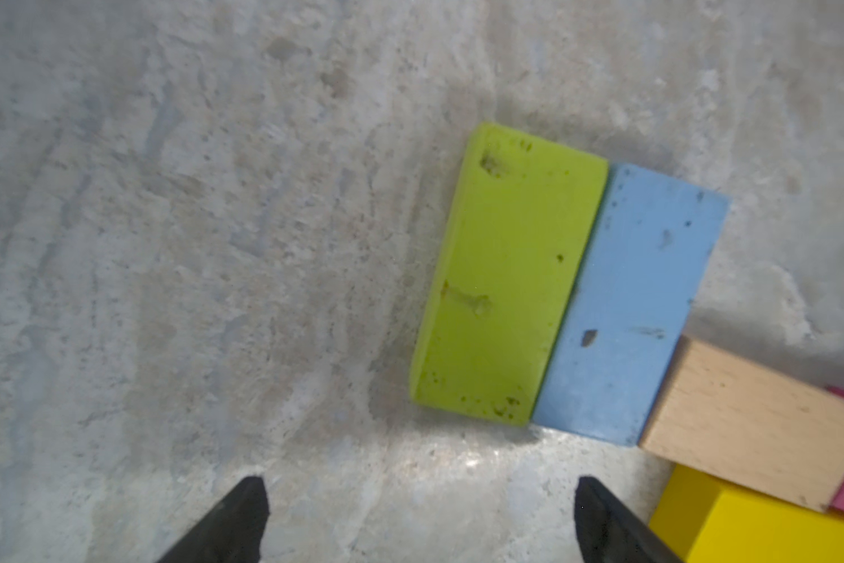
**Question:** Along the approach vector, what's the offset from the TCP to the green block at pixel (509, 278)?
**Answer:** Approx. 1.3 centimetres.

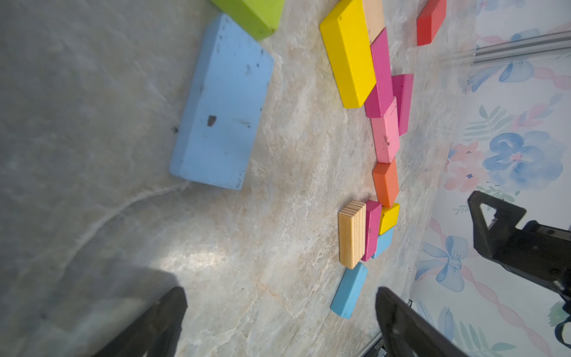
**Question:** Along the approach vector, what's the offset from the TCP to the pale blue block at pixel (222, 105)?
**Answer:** Approx. 2.0 centimetres.

